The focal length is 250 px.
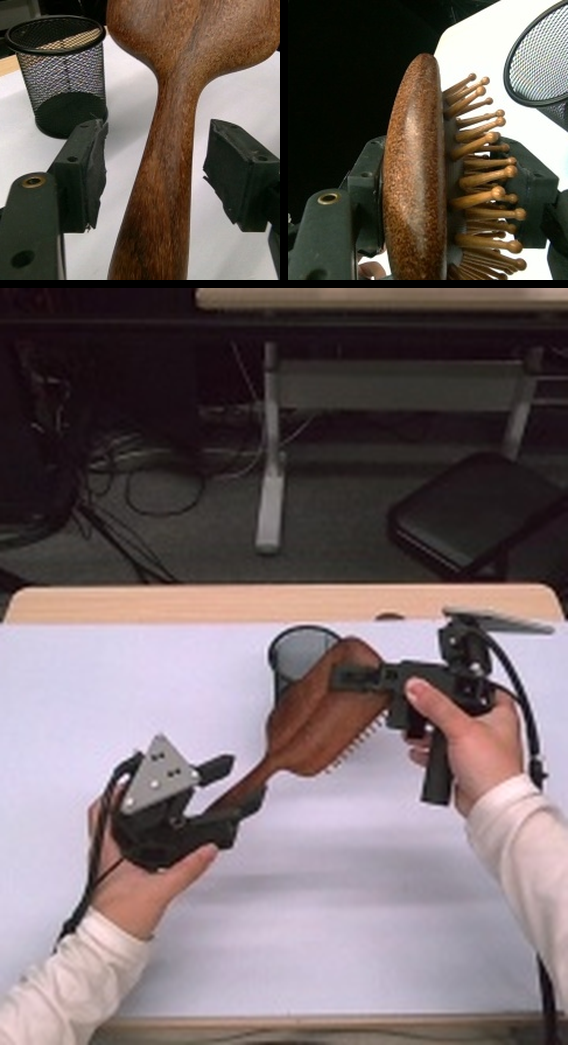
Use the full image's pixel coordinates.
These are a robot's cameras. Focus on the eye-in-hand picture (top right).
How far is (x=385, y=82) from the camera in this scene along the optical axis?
1.349 meters

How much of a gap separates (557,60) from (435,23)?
143.2 cm

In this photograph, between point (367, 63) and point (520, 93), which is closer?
point (520, 93)

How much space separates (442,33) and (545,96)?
4.764ft

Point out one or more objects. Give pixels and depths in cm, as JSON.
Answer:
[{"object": "wooden bristles", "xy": [477, 179], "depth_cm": 8.2}]

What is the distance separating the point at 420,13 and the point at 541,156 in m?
1.402

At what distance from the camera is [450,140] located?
0.088 metres

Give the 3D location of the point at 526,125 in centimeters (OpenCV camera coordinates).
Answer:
(11.7, -1.7, 30.4)

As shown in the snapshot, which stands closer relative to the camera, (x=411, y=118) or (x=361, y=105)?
(x=411, y=118)

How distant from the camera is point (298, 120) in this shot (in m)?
1.112

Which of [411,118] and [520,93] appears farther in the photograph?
[520,93]

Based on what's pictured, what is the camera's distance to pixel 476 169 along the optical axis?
91 mm

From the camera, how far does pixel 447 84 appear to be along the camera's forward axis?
486mm

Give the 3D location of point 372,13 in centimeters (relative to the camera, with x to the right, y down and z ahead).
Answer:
(-28.3, -64.6, 127.9)

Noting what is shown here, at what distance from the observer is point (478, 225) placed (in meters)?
0.084

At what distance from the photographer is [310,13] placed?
3.606 ft

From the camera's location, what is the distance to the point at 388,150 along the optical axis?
0.235ft

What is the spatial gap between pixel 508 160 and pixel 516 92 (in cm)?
13.1
